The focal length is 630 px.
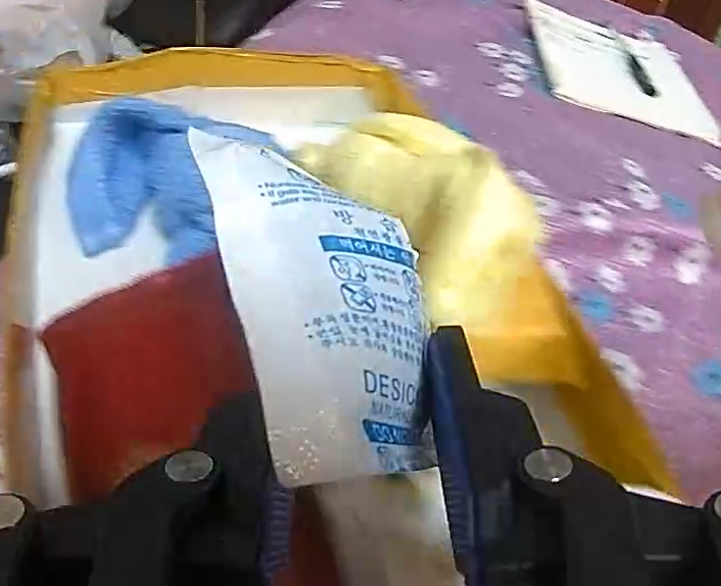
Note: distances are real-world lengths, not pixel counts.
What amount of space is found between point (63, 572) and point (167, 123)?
0.21 m

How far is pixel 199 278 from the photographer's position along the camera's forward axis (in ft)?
0.69

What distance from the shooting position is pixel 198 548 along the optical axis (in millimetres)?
74

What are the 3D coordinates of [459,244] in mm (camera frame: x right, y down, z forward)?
(30, -15, 192)

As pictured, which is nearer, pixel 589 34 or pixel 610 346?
pixel 610 346

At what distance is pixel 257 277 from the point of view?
4.43 inches

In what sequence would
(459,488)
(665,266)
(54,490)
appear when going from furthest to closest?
(665,266) → (54,490) → (459,488)

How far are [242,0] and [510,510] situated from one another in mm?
1118

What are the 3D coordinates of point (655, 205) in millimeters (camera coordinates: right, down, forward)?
(194, -52, 379)

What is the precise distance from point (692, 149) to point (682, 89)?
0.360ft

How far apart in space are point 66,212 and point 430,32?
0.35 metres

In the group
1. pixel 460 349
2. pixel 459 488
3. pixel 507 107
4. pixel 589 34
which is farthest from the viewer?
pixel 589 34

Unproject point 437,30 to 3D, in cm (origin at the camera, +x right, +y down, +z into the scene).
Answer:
(6.5, -21.6, 48.6)

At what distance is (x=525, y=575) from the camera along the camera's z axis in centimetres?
7.2

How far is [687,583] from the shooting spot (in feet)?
0.23

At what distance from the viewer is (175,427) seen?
172 millimetres

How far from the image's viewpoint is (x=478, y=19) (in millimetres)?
528

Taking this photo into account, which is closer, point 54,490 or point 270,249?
point 270,249

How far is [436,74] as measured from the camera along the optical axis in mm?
434

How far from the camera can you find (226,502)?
3.19 inches

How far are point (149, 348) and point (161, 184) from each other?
84 millimetres

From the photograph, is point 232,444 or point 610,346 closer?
point 232,444

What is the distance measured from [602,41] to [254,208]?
559 mm
